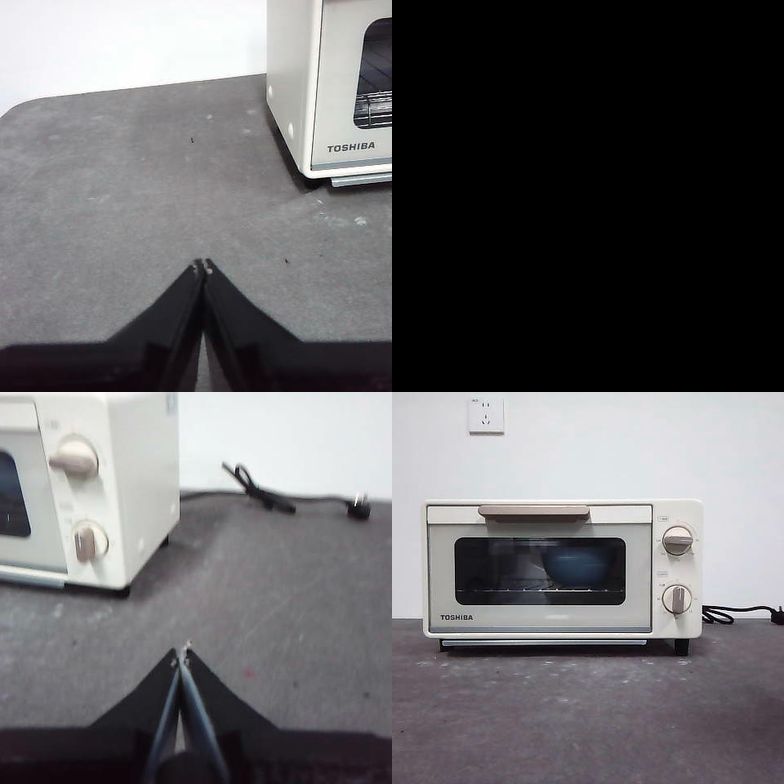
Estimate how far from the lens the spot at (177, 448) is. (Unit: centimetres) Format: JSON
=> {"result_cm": 47.8}
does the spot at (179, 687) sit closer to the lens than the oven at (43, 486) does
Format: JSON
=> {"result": true}
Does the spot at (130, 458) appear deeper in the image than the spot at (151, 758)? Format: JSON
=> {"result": true}
